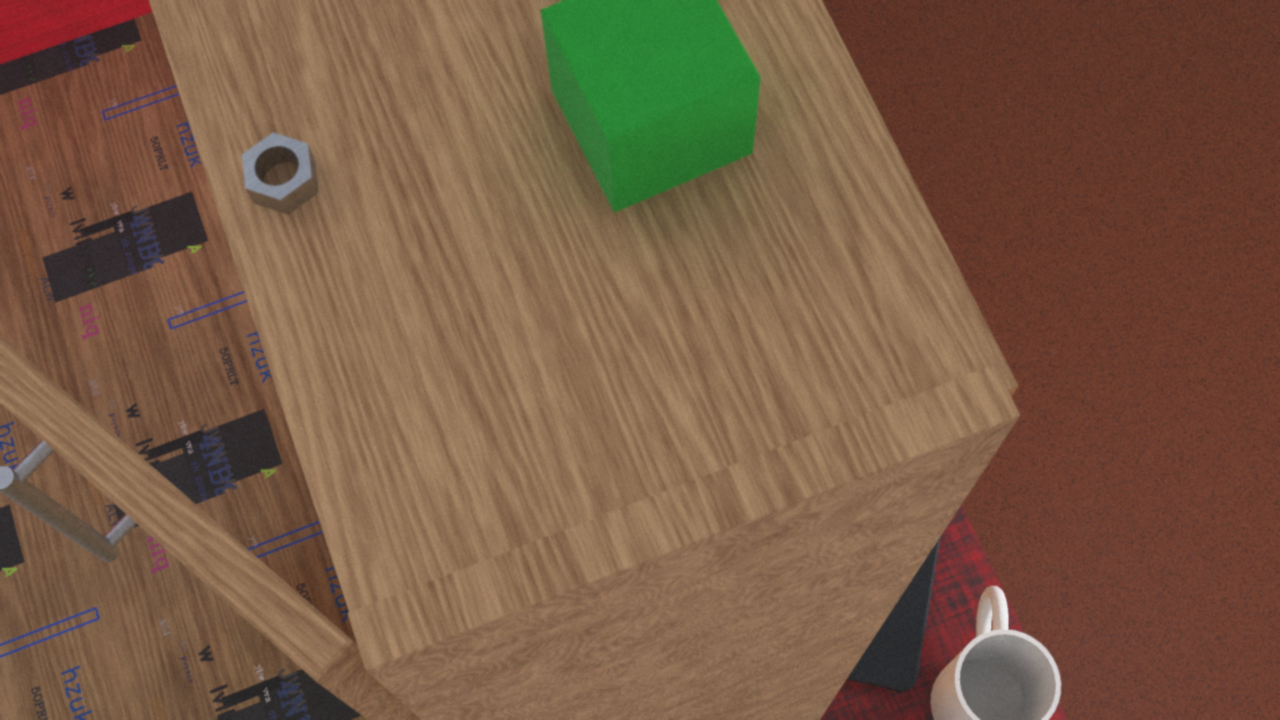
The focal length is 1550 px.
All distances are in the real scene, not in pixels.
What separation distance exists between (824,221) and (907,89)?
1.84m

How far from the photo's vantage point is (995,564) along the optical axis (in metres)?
1.98

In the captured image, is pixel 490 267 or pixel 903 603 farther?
pixel 903 603

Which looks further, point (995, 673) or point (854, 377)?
point (995, 673)

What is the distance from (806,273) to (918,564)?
0.19 metres

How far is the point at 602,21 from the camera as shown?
0.42m

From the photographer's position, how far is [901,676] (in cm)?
106.6

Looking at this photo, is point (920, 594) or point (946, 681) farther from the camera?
point (920, 594)

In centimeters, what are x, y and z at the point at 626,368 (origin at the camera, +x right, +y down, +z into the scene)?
(-0.4, 0.2, 43.6)

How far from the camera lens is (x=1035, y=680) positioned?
1023 mm

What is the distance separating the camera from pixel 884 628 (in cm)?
107.7

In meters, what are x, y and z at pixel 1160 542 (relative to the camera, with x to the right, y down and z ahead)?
(0.665, 0.233, 1.985)

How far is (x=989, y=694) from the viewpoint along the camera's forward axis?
1.06 m

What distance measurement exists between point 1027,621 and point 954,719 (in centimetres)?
99.2

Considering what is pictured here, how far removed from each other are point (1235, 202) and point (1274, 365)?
0.24 m

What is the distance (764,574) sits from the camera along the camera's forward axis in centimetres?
49.6

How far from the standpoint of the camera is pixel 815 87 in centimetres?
46.7
